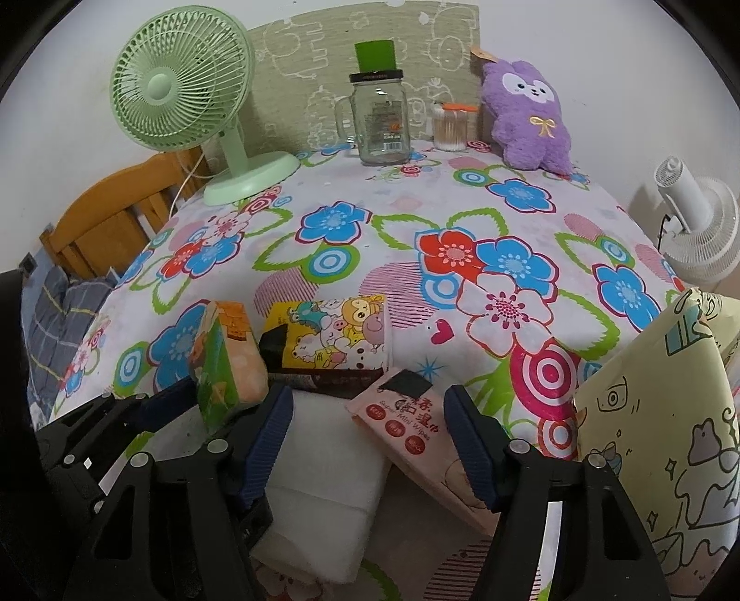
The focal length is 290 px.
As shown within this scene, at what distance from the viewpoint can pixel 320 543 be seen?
84 mm

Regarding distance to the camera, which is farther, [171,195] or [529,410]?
[171,195]

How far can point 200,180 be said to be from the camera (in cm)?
46.1

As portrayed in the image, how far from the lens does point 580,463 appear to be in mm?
62

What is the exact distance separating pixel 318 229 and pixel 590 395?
0.829 feet

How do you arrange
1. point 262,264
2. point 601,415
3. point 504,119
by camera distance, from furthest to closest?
point 504,119, point 262,264, point 601,415

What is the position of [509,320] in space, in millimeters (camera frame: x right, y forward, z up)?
(90, 166, -2)

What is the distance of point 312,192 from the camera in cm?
32.5

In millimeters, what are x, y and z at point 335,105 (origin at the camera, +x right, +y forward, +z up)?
(-56, 396, 370)

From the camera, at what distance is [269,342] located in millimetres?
151

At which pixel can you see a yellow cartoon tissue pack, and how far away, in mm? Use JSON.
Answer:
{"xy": [333, 337], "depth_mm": 147}

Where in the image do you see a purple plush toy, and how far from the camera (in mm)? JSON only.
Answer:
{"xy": [527, 115], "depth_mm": 277}

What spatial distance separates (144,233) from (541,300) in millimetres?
880

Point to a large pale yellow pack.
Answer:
[656, 438]

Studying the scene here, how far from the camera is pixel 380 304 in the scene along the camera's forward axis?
0.156 meters

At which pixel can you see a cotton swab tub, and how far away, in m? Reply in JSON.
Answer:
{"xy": [451, 129], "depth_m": 0.353}

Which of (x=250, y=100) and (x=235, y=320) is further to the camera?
(x=250, y=100)

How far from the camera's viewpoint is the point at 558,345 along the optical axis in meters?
0.149

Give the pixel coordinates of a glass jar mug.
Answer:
(379, 124)

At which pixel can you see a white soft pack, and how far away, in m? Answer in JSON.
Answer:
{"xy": [323, 485], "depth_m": 0.101}

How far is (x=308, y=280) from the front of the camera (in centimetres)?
21.5

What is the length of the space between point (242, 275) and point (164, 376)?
0.110m

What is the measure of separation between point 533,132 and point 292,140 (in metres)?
0.411
